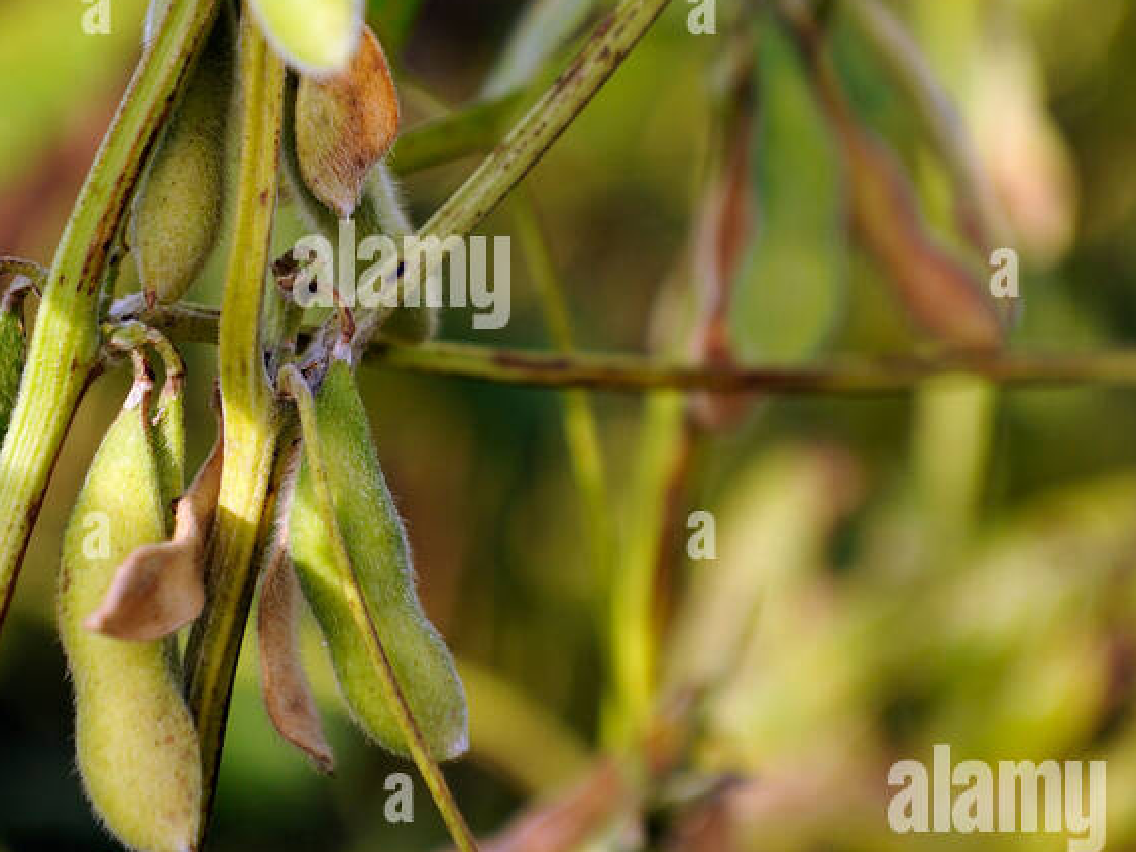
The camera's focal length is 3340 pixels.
From this photo, how wide is the green soybean pod @ 130,671? Tell me briefly. About 1.0 cm across.
Please, the length of the green soybean pod @ 130,671? Tell me briefly. Somewhere around 4.2 cm.
depth from camera for the green soybean pod @ 130,671
Answer in a sentence. Its depth is about 30.9 cm.
Give the depth of the green plant stem @ 25,473 relative to the camera. Answer in a sentence. I'd estimate 31.0 cm.
